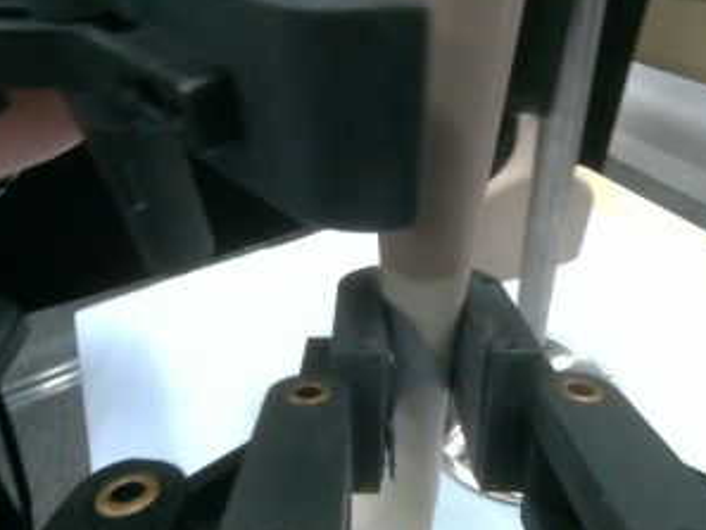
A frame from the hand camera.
what depth is the point at <702, 181> at
[m]
1.731 m.
Tell me the distance between the handle at <448, 253> and the point at <253, 336>. [m]
0.363 m.
What depth does the camera see the handle at <448, 253> at (m)?
0.079 m.
Tell me if the point at <424, 414> is nearer to the camera than 0.2 m.
Yes.
The point at <402, 288> or the point at <34, 445>: which one is nearer the camera?
The point at <402, 288>.
Say which is more distant from the camera: the point at <253, 336> or the point at <505, 497>.
The point at <253, 336>.
Compute the depth of the point at <528, 393> in camera coordinates. [m]
0.075 m.
